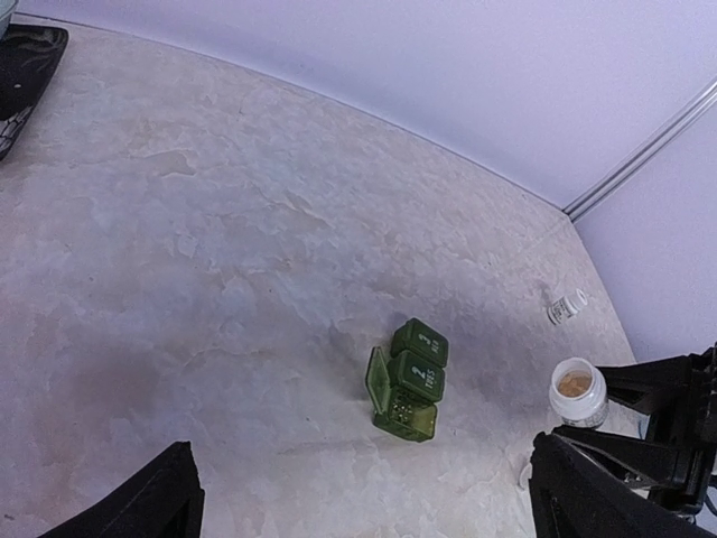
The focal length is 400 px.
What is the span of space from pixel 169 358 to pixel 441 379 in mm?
188

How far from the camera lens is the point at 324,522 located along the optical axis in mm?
198

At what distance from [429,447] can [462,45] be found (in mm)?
487

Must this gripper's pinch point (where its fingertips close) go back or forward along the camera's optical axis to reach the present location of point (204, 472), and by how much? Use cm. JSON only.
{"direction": "forward", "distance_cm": 8.7}

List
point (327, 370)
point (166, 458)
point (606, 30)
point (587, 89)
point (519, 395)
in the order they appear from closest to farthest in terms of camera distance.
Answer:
point (166, 458), point (327, 370), point (519, 395), point (606, 30), point (587, 89)

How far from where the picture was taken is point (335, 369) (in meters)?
0.265

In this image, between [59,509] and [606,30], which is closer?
[59,509]

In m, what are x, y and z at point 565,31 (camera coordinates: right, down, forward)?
(0.303, -0.350, 0.455)

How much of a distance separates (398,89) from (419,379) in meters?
0.415

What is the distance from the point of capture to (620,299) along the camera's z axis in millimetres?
732

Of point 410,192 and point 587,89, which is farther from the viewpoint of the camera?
point 587,89

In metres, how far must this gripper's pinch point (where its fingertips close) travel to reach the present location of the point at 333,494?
0.146

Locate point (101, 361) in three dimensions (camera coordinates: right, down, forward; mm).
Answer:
(-141, 50, 181)

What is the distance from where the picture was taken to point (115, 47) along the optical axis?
314mm

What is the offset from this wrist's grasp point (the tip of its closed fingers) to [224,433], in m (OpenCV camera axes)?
(-0.077, 0.041, 0.106)

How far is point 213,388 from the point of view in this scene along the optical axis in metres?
0.211

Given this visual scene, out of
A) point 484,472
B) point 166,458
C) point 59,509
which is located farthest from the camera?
point 484,472

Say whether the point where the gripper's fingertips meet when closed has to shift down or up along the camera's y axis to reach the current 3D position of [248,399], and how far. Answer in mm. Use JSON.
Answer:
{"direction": "down", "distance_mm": 26}

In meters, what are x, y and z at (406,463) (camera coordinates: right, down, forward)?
(0.032, 0.134, 0.251)

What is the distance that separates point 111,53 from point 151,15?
9.1cm

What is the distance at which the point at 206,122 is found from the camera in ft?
1.075

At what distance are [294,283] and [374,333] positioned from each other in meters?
0.073

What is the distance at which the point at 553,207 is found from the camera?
2.477 ft

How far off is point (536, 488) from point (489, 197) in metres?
0.530

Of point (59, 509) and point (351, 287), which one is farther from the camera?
point (351, 287)

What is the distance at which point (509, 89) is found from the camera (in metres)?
0.540

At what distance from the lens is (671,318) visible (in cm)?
62.2
